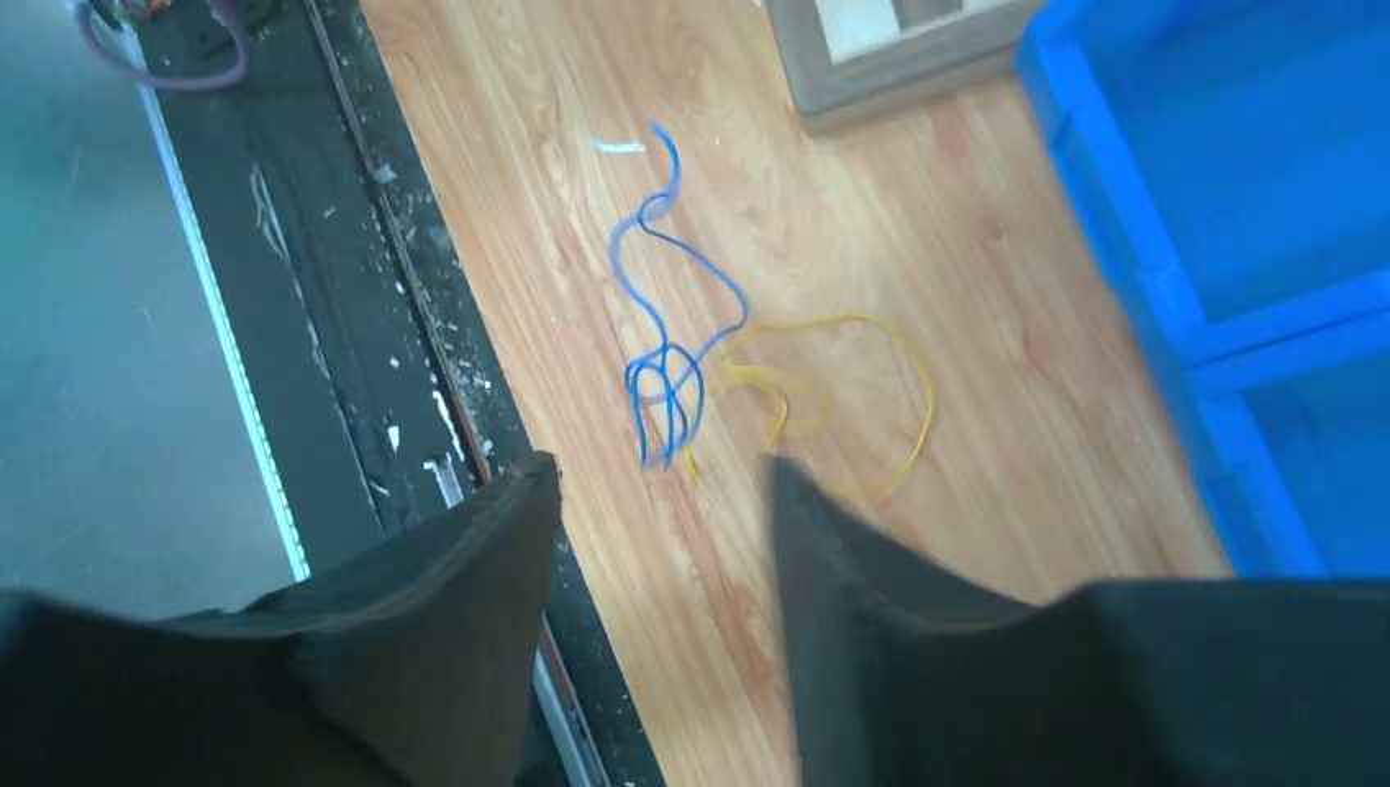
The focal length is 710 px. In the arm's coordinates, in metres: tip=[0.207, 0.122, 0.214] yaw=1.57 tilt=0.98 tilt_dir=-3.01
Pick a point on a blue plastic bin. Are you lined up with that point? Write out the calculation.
Blue plastic bin: pixel (1213, 99)
Spot straight below the gripper: (766, 461)
Offset right in the picture: about 0.205 m
Offset up in the picture: about 0.159 m
Picture right, in the arm's axes = (cos(yaw), sin(yaw)) = (cos(1.57), sin(1.57)) = (0.001, 1.000)
Picture up, in the arm's axes = (-sin(yaw), cos(yaw)) = (-1.000, 0.001)
Move = offset right * picture right + offset up * picture up = 0.205 * (0.001, 1.000) + 0.159 * (-1.000, 0.001) = (-0.159, 0.205) m
Goal = tip + move = (0.207, 0.122) + (-0.159, 0.205) = (0.048, 0.327) m
Length of the move = sqrt((-0.159)^2 + 0.205^2) = 0.259 m
Lined up (within 0.02 m)? 0.259 >= 0.02, so no
